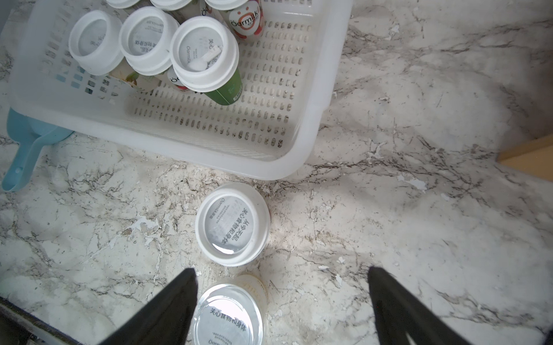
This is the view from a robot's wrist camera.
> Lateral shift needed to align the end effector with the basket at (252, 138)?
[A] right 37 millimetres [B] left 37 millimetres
[B]
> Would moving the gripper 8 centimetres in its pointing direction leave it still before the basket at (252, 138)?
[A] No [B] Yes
[B]
